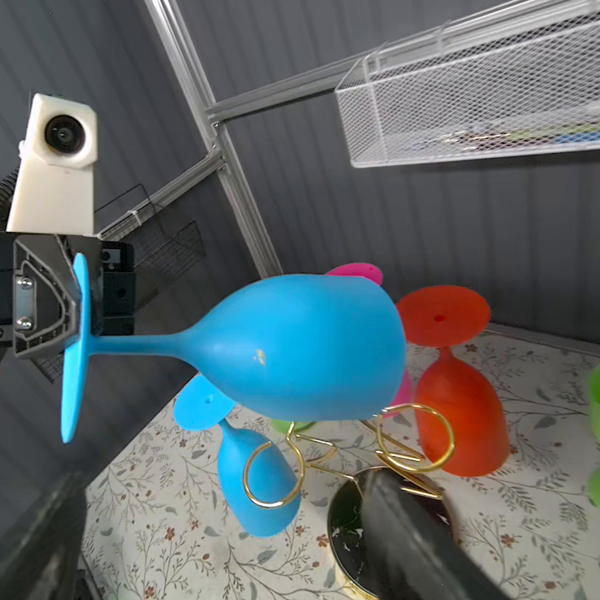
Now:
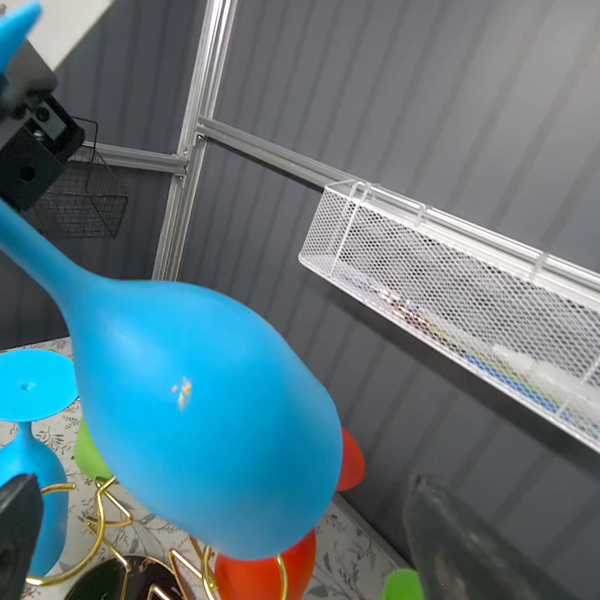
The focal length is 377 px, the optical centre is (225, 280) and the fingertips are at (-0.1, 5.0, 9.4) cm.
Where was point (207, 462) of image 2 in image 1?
[301, 383]
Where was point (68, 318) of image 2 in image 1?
[188, 361]
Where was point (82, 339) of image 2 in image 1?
[200, 370]
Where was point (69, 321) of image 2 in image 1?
[190, 362]
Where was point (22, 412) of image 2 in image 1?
[214, 418]
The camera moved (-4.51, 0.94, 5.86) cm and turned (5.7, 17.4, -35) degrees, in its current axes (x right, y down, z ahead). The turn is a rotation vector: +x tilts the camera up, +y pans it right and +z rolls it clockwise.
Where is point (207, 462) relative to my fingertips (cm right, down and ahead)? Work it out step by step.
Match in image 1: (301, 383)
Lens distortion: small
Without the rotation = (301, 383) rotated by (-5.7, -17.4, 35) degrees = (105, 415)
Shift in x = 105 - 207 = -102 px
Pixels from centre = 105 - 225 = -120 px
Depth = (focal length * move right - pixels from centre * move ahead) / shift = (377 * (-4.51) - (-120) * 5.86) / (-102) = (-1700.27 - (-703.2)) / (-102) = -997.07 / (-102) = 9.8 cm
Right of the camera: about -0.5 cm
Down from the camera: about 4.4 cm
Offset = (right, down, depth) - fingertips = (-0.5, 4.4, 9.8) - (-0.1, 5.0, 9.4) = (-0.4, -0.6, 0.4) cm
Between the fingers? maybe
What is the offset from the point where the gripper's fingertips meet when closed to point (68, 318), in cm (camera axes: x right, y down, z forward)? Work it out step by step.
Match in image 1: (188, 361)
Lens distortion: small, but non-square pixels can throw off triangulation
Estimated depth: about 10.7 cm
Right of the camera = (x - centre x) * depth / focal length = (68 - 225) * 10.7 / 377 = -4.5 cm
Down from the camera = (y - centre y) * depth / focal length = (318 - 280) * 10.7 / 377 = 1.1 cm
Offset = (right, down, depth) - fingertips = (-4.5, 1.1, 10.7) - (-0.1, 5.0, 9.4) = (-4.4, -3.9, 1.3) cm
Between the fingers? no
